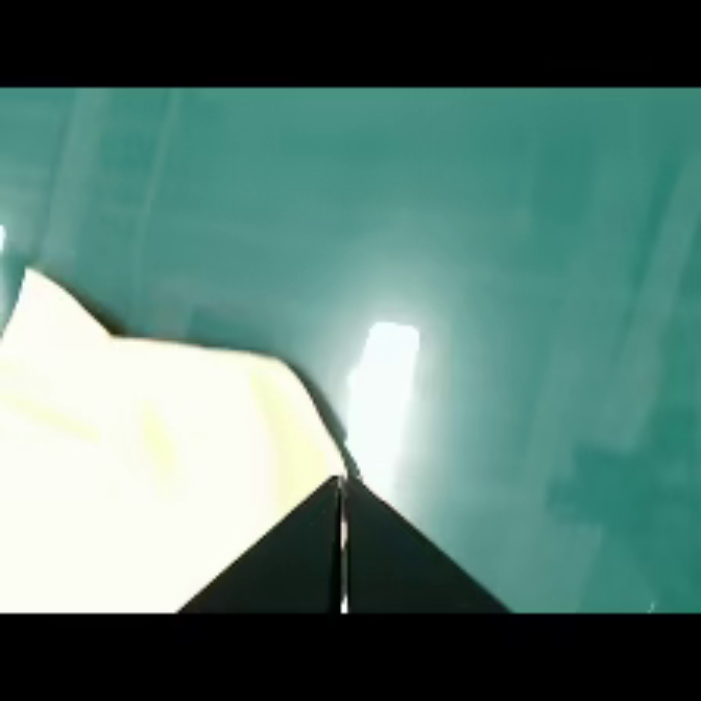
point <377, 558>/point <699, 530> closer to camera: point <377, 558>
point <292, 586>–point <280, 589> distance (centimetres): 0.2
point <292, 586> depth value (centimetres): 11.1
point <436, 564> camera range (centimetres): 12.1
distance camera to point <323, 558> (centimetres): 12.2
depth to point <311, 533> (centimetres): 13.3
